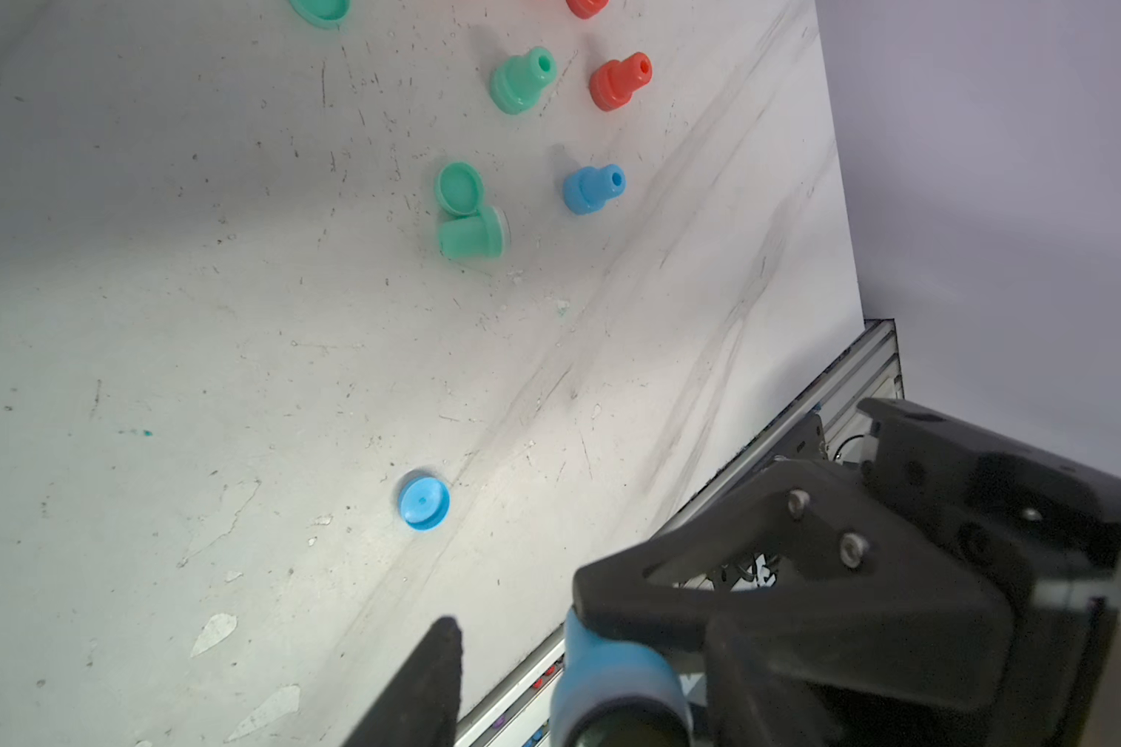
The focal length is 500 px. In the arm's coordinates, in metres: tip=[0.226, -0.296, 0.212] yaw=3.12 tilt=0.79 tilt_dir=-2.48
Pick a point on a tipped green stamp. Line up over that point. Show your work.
Tipped green stamp: at (473, 237)
Spot straight below the gripper: (591, 645)
Gap right in the picture ≈ 0.057 m (as if seen from straight overhead; perspective puts the point's pixel left of the landing spot)
Gap up in the picture ≈ 0.112 m
Picture right, in the arm's axes = (cos(yaw), sin(yaw)) = (cos(3.12), sin(3.12)) = (-1.000, 0.022)
Picture up, in the arm's axes = (-sin(yaw), cos(yaw)) = (-0.022, -1.000)
Move = gap right × picture right + gap up × picture up = 0.057 × (-1.000, 0.022) + 0.112 × (-0.022, -1.000) = (-0.059, -0.111) m
Goal = tip + move = (0.226, -0.296) + (-0.059, -0.111) = (0.167, -0.407) m
Distance to move = √((-0.059)² + (-0.111)²) = 0.126 m
Lined up before the move (within 0.02 m)? 0.126 ≥ 0.02, so no
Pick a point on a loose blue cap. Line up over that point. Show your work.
Loose blue cap: at (422, 501)
Spot straight below the gripper: (591, 645)
Gap right in the picture ≈ 0.036 m (as if seen from straight overhead; perspective puts the point's pixel left of the landing spot)
Gap up in the picture ≈ -0.020 m (as if seen from straight overhead; perspective puts the point's pixel above the landing spot)
Picture right, in the arm's axes = (cos(yaw), sin(yaw)) = (cos(3.12), sin(3.12)) = (-1.000, 0.022)
Picture up, in the arm's axes = (-sin(yaw), cos(yaw)) = (-0.022, -1.000)
Move = gap right × picture right + gap up × picture up = 0.036 × (-1.000, 0.022) + (-0.020) × (-0.022, -1.000) = (-0.036, 0.021) m
Goal = tip + move = (0.226, -0.296) + (-0.036, 0.021) = (0.190, -0.275) m
Distance to move = √((-0.036)² + 0.021²) = 0.042 m
Lined up before the move (within 0.02 m)? 0.042 ≥ 0.02, so no
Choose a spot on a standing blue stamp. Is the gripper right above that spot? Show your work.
Standing blue stamp: at (593, 189)
Spot straight below the gripper: (591, 645)
Gap right in the picture ≈ 0.134 m
Gap up in the picture ≈ 0.149 m
Picture right, in the arm's axes = (cos(yaw), sin(yaw)) = (cos(3.12), sin(3.12)) = (-1.000, 0.022)
Picture up, in the arm's axes = (-sin(yaw), cos(yaw)) = (-0.022, -1.000)
Move = gap right × picture right + gap up × picture up = 0.134 × (-1.000, 0.022) + 0.149 × (-0.022, -1.000) = (-0.137, -0.146) m
Goal = tip + move = (0.226, -0.296) + (-0.137, -0.146) = (0.089, -0.442) m
Distance to move = √((-0.137)² + (-0.146)²) = 0.200 m
Lined up (within 0.02 m)? 0.200 ≥ 0.02, so no
